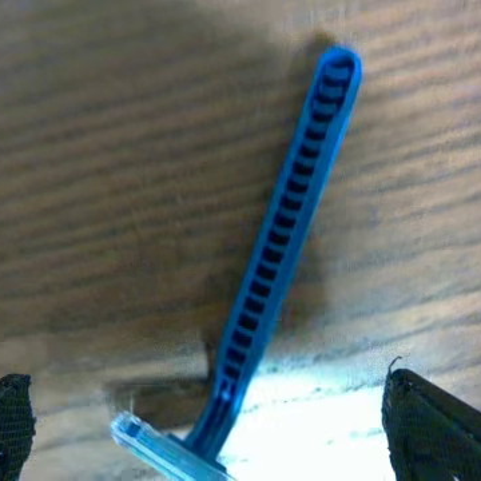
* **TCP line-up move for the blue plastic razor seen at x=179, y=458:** 0.00 metres to the left; 0.03 metres down
